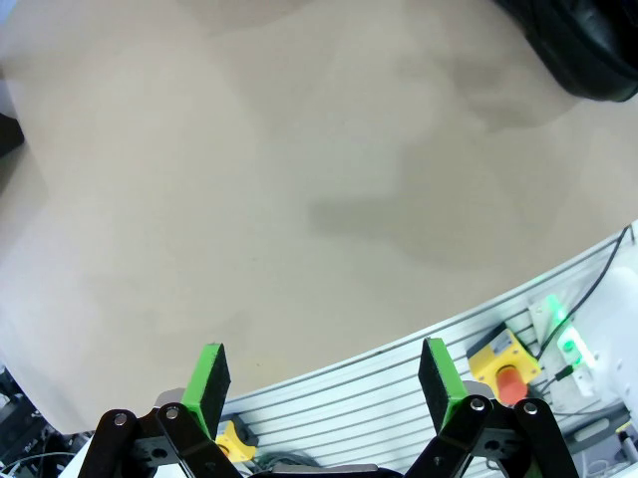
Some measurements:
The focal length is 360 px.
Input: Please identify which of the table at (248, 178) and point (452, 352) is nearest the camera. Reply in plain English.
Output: That would be the table at (248, 178).
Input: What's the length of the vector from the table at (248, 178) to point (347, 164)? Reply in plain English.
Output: Looks like 8.5 cm.
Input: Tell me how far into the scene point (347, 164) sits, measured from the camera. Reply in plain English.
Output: Looks like 28.4 cm.
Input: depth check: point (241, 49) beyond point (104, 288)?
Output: No.
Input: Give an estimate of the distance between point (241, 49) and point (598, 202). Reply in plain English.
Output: 33.7 cm
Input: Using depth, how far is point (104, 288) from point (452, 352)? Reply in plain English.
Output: It's about 46.5 cm.
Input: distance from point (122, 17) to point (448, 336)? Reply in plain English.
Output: Approximately 54.7 cm.
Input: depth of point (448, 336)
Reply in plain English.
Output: Point (448, 336) sits about 46.7 cm away.
